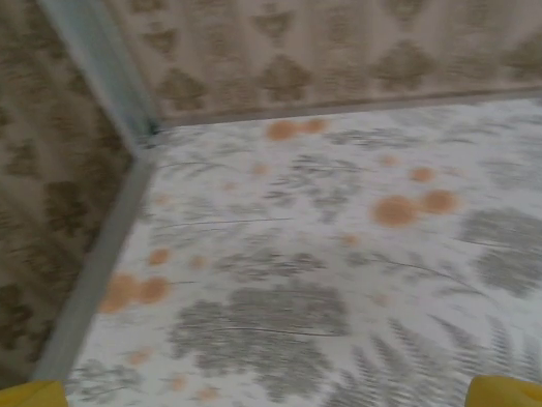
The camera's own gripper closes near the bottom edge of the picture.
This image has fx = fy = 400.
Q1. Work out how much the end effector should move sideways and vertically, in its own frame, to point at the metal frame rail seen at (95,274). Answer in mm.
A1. left: 177, down: 139

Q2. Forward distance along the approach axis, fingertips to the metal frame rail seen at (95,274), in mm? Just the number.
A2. 303

